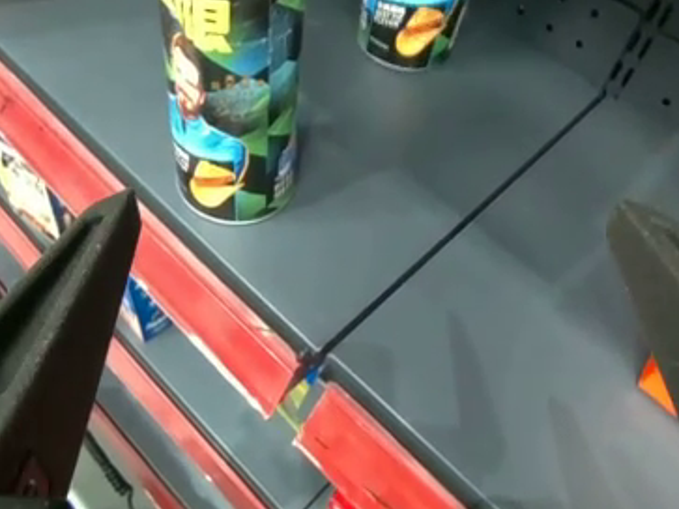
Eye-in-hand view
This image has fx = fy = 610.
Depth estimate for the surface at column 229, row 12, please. about 217 mm
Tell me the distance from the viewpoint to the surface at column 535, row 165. about 375 mm
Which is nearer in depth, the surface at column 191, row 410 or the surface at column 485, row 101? the surface at column 485, row 101
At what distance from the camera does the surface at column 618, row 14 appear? about 391 mm
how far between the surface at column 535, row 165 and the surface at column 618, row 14 about 118 mm
